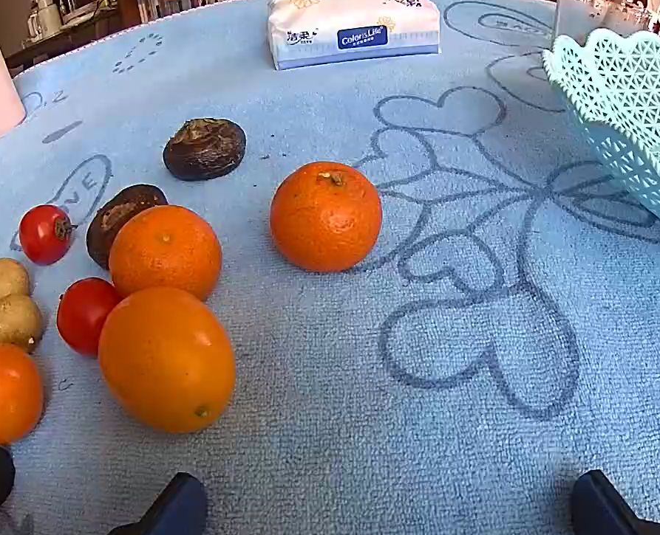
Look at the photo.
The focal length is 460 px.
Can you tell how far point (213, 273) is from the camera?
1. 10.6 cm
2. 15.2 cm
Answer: 2. 15.2 cm
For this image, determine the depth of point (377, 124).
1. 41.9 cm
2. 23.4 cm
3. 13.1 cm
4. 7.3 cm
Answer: 2. 23.4 cm
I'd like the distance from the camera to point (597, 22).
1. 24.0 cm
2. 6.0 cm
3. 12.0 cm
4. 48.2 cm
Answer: 1. 24.0 cm
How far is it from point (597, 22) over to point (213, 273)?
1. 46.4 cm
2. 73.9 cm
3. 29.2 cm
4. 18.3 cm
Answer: 3. 29.2 cm
